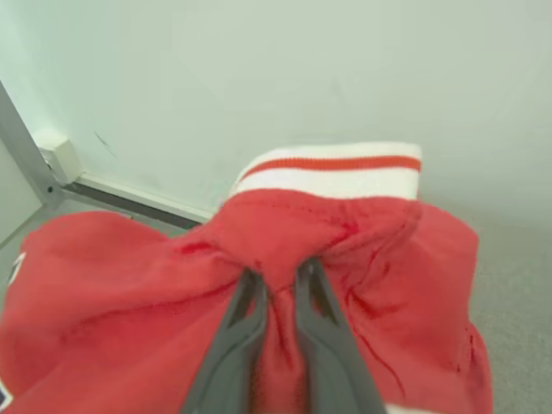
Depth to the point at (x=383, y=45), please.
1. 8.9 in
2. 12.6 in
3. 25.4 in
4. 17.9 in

4.

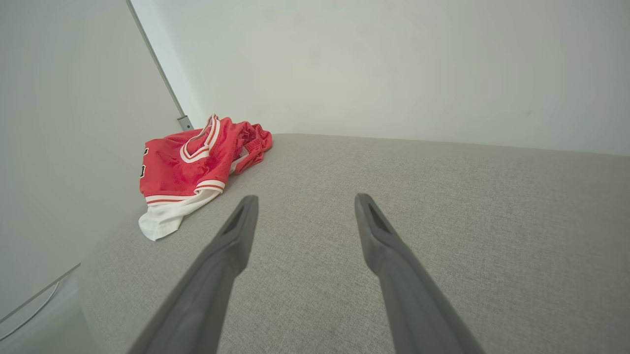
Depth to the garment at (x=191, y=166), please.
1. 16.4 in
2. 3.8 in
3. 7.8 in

1.

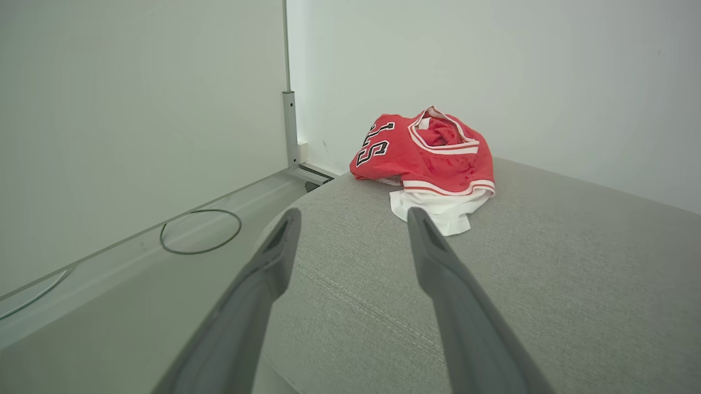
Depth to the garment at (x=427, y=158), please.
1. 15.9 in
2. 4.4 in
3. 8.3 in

1.

